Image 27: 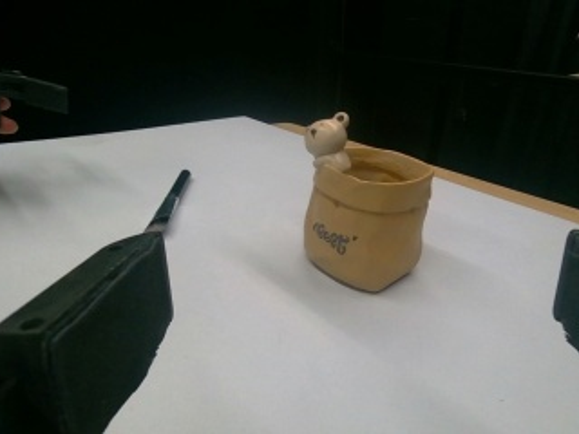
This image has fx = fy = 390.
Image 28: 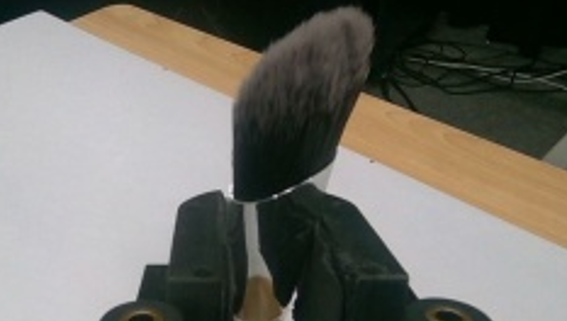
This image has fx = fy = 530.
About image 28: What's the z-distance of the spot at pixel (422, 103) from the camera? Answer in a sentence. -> The depth of the spot at pixel (422, 103) is 176.3 centimetres.
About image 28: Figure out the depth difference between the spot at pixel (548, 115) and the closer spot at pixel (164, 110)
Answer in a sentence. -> Depth-wise, the spot at pixel (548, 115) exceeds the spot at pixel (164, 110) by 133.4 centimetres.
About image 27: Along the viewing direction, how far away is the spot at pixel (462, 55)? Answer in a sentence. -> From where the picture was taken, the spot at pixel (462, 55) is about 137.4 centimetres away.
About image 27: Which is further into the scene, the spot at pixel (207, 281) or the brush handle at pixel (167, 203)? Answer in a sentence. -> Out of the spot at pixel (207, 281) and the brush handle at pixel (167, 203), the one further from the camera is the brush handle at pixel (167, 203).
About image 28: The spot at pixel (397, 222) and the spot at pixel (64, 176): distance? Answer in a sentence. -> As the crow flies, the spot at pixel (397, 222) to the spot at pixel (64, 176) is 21.2 centimetres.
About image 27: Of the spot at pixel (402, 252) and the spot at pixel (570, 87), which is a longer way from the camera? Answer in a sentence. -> Checking the spot at pixel (402, 252) against the spot at pixel (570, 87), the farther from the camera turns out to be the spot at pixel (570, 87).
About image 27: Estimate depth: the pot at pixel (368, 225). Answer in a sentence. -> The photo places the pot at pixel (368, 225) at a depth of 23.5 centimetres.
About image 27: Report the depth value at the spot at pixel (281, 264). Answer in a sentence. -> The camera sees the spot at pixel (281, 264) at a depth of 28.7 centimetres.
